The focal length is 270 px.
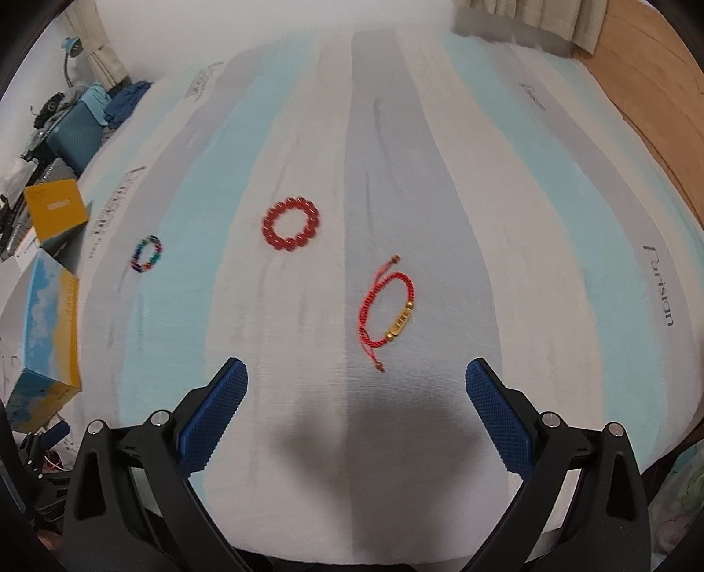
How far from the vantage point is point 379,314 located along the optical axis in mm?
254

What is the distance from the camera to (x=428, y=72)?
511 millimetres

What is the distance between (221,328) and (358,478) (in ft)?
0.65

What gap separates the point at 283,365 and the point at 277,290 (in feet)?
0.26

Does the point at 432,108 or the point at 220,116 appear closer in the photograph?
the point at 432,108

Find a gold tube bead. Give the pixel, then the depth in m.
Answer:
(400, 322), 0.248 m

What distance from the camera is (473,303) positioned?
9.93 inches

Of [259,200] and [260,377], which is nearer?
[260,377]

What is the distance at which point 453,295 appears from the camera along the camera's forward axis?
0.845 ft

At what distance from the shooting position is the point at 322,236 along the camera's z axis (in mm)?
298

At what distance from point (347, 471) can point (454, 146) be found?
446 mm

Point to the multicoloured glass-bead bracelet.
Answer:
[148, 254]

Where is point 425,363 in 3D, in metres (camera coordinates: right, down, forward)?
(0.059, 0.068, 0.232)

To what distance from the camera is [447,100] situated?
0.45 m

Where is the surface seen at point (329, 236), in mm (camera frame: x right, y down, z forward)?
(-33, -57, 297)

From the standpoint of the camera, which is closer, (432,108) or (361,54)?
(432,108)

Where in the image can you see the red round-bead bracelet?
[291,223]

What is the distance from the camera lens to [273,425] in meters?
0.21

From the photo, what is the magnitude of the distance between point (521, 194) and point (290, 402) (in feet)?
1.26

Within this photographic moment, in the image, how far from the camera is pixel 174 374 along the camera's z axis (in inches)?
9.28
